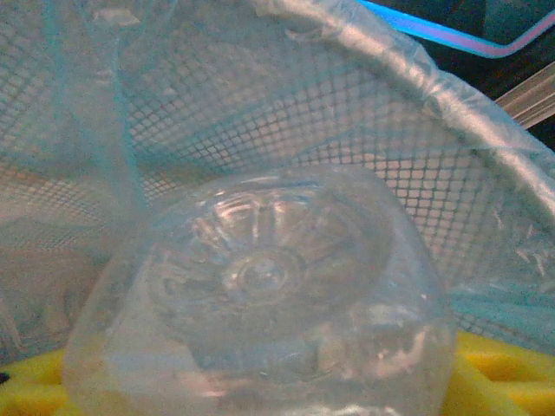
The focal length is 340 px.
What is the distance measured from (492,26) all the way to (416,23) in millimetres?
75

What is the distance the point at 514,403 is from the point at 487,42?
387 mm

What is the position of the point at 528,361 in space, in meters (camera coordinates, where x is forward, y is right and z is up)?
(0.066, 0.049, -0.030)

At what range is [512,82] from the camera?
39.4 centimetres

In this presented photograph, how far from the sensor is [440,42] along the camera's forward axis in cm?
33.3

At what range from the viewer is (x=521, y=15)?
1.011 ft

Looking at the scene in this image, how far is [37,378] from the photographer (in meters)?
0.063

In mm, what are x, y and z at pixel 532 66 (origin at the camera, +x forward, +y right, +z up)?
(369, 279, 160)

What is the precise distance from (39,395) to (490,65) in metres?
0.456

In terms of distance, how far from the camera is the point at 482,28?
320mm

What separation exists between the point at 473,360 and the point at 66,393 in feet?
0.256

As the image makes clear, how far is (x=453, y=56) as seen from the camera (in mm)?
355

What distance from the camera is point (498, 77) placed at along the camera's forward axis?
38.7 centimetres

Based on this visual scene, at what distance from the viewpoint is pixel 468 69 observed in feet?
1.227

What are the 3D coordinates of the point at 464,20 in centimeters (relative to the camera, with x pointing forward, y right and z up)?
(31.1, 17.2, 17.7)

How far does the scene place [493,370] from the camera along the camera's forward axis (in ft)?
0.234

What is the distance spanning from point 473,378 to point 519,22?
1.248ft

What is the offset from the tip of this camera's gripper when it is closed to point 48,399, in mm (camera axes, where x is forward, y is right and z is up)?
(-35, -41, 2)

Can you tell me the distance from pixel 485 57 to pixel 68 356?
1.434ft
